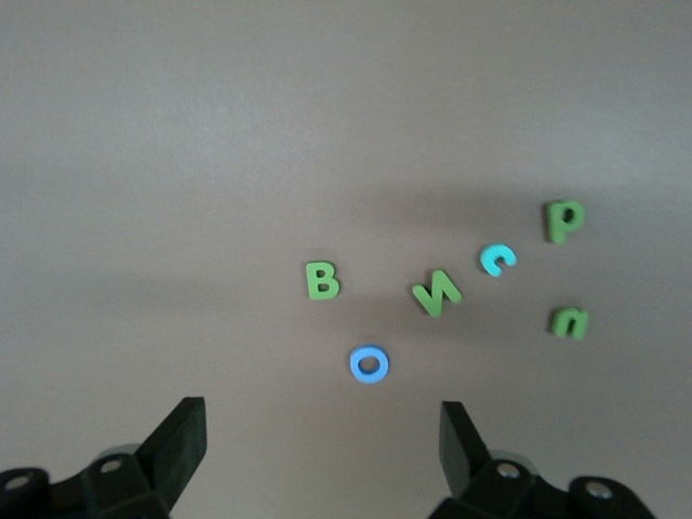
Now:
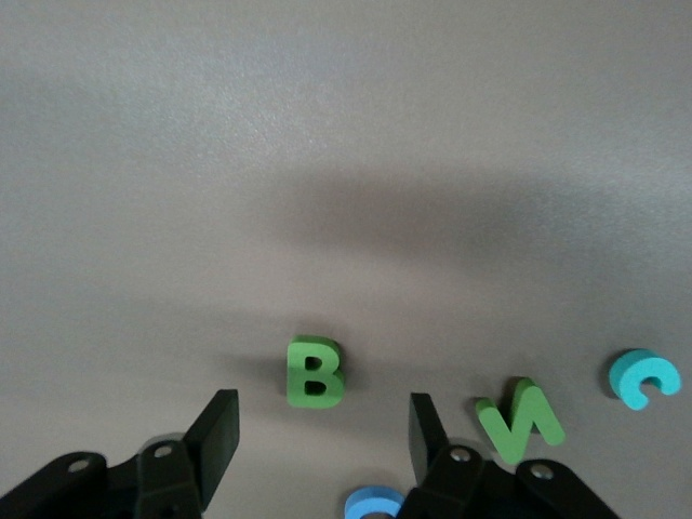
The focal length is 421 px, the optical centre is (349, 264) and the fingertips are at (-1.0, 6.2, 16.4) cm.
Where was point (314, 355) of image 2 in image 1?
[320, 268]
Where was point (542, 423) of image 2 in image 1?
[447, 291]
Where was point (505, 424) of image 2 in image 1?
[428, 294]
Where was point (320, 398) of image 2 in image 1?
[327, 292]
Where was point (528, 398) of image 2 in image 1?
[437, 277]
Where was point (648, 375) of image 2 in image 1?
[499, 256]
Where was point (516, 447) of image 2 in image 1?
[436, 305]
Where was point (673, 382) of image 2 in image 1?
[510, 257]
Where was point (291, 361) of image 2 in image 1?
[308, 273]
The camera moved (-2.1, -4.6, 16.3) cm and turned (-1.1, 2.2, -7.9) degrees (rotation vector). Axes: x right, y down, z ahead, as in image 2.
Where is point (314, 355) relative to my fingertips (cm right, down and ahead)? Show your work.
In image 1: (320, 268)
Lens distortion: small
With the camera's turn undone = (320, 268) rotated by (1.1, -2.2, 7.9) degrees = (304, 255)
Shift in y = 255 - 355 = -100 px
Pixels from centre = 255 - 264 = -9 px
Depth = (focal length * move down - pixels from centre * move ahead) / shift = (421 * (-4.6) - (-9) * 16.3) / (-100) = (-1936.6 - (-146.7)) / (-100) = -1789.9 / (-100) = 17.9 cm
Right of the camera = (x - centre x) * depth / focal length = (314 - 349) * 17.9 / 421 = -1.5 cm
Down from the camera = (y - centre y) * depth / focal length = (355 - 264) * 17.9 / 421 = 3.9 cm
From the fingertips = (right, down, depth) - fingertips = (-1.5, 3.9, 17.9) - (-1.0, 6.2, 16.4) = (-0.5, -2.3, 1.5) cm
If I closed now, would that point be between the fingertips? no
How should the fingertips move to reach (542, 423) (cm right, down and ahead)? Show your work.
In image 1: (447, 291)
Lens distortion: small
With the camera's turn undone = (447, 291) rotated by (1.1, -2.2, 7.9) degrees = (426, 295)
Shift in y = 295 - 423 = -128 px
Pixels from centre = 295 - 264 = 31 px
Depth = (focal length * move down - pixels from centre * move ahead) / shift = (421 * (-4.6) - 31 * 16.3) / (-128) = (-1936.6 - 505.3) / (-128) = -2441.9 / (-128) = 19.1 cm
Right of the camera = (x - centre x) * depth / focal length = (542 - 349) * 19.1 / 421 = 8.8 cm
Down from the camera = (y - centre y) * depth / focal length = (423 - 264) * 19.1 / 421 = 7.2 cm
From the fingertips = (right, down, depth) - fingertips = (8.8, 7.2, 19.1) - (-1.0, 6.2, 16.4) = (9.8, 1.0, 2.7) cm
If I closed now, would that point be between the fingertips? no
